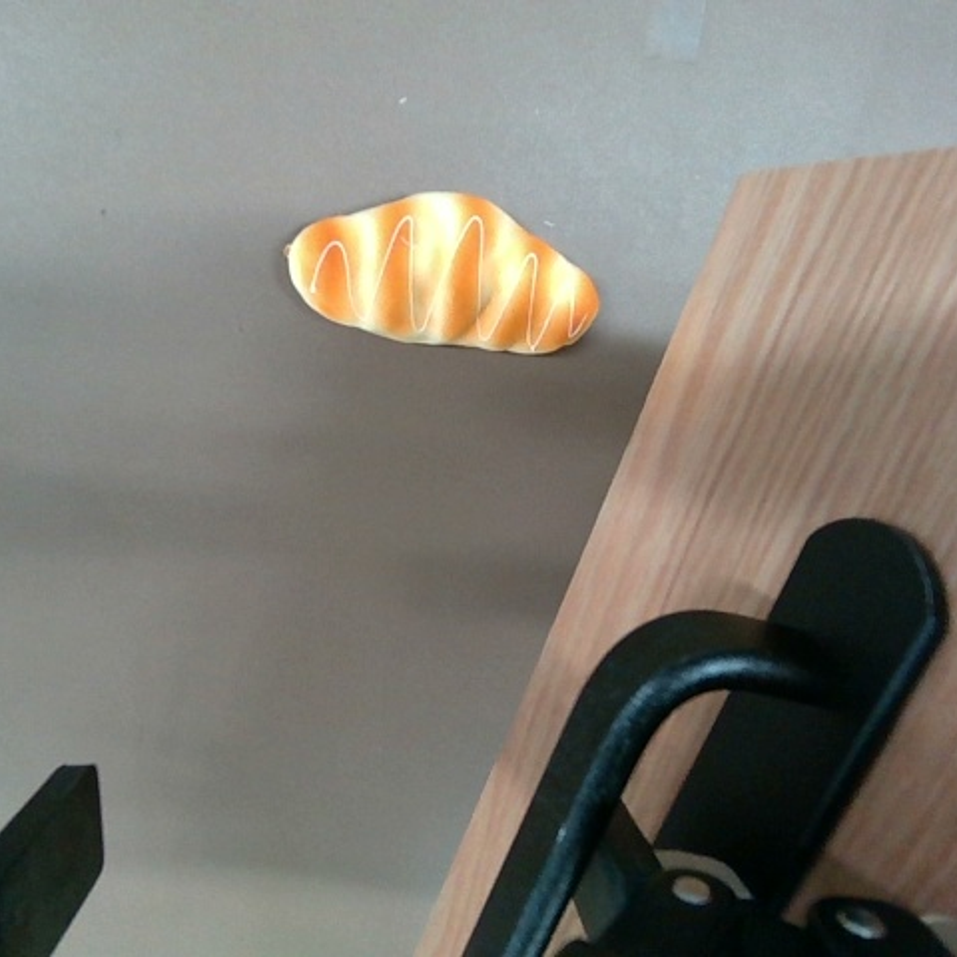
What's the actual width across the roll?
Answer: 61mm
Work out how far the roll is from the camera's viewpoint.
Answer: 312mm
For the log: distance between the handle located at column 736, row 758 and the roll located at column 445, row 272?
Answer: 224mm
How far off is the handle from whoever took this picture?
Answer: 137mm
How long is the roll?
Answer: 133mm
